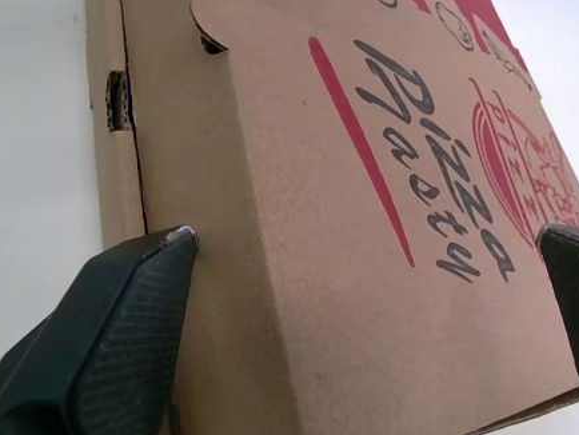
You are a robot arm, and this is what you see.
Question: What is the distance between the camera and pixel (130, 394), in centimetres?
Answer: 7.2

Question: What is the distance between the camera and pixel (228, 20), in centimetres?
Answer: 10.5

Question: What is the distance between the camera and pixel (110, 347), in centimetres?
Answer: 6.6

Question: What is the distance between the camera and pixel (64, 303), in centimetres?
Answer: 7.0

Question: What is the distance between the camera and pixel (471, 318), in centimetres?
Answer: 11.7

